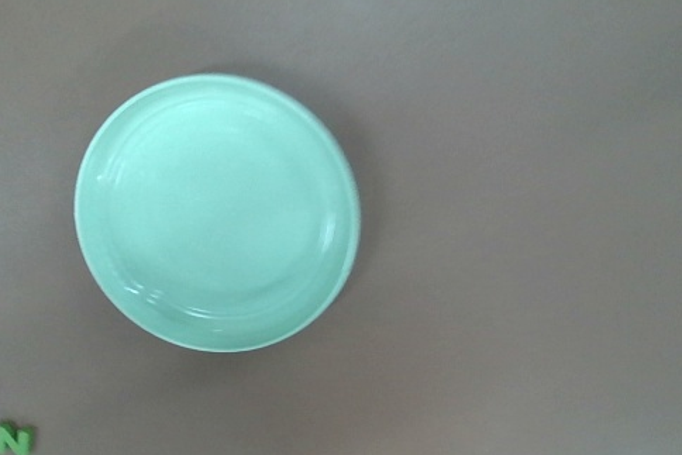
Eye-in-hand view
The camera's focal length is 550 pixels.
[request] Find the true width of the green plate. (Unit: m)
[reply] Maybe 0.199 meters.
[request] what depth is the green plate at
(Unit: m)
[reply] 0.401 meters, roughly.
